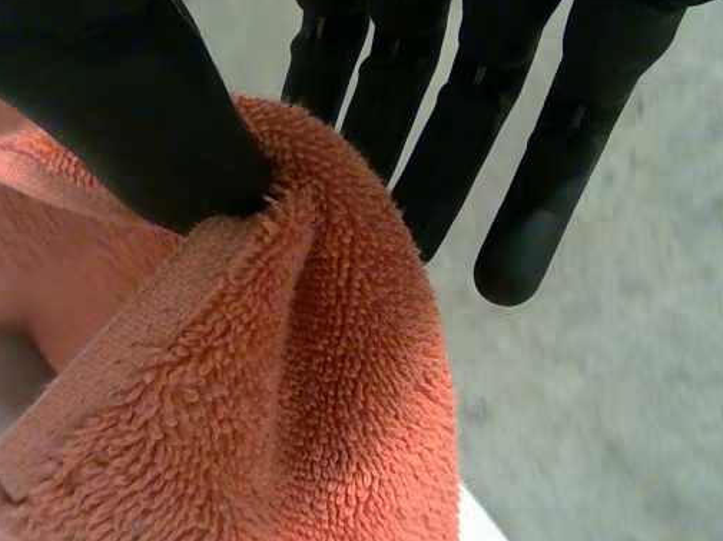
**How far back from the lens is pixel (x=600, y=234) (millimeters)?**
622 millimeters.

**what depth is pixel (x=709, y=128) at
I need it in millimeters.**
586 millimeters.

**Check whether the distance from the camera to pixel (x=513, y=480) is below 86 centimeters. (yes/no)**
Yes.

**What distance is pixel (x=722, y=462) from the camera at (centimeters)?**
56.6 centimeters.

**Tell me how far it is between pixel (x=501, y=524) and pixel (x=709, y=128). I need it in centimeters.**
47.9 centimeters.

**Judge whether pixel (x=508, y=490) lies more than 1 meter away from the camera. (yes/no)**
No.

